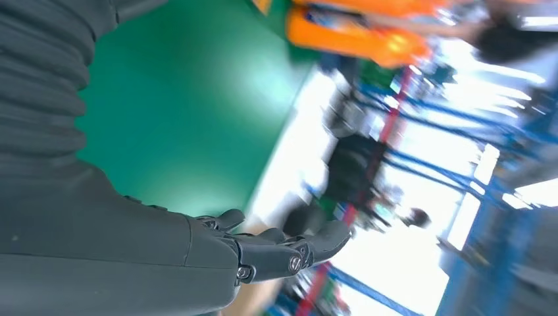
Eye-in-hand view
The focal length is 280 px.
Range to the surface at <287, 29>? Tell me briefly. -> 629 millimetres.
